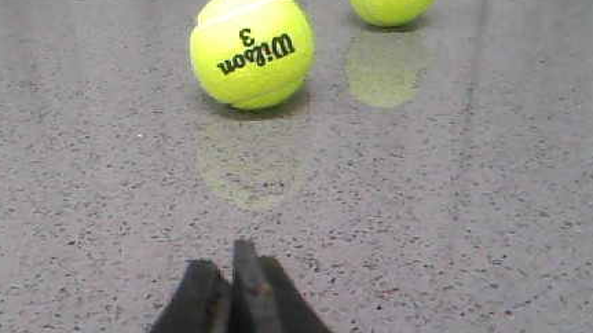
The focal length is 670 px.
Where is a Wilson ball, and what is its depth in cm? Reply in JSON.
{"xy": [252, 47], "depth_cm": 35.9}
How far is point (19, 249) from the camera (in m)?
0.276
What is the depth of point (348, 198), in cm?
29.8
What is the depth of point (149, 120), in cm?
39.0
